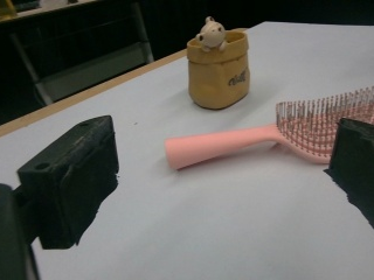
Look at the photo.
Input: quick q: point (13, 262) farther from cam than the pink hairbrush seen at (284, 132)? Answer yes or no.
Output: No.
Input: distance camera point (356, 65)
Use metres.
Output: 0.364 metres.
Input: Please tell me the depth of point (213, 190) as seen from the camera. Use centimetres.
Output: 21.3 centimetres.
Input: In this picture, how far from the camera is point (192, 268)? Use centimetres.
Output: 16.2 centimetres.
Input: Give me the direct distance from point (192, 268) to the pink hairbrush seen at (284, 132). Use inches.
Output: 5.5 inches.
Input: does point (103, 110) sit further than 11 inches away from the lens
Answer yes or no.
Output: Yes.
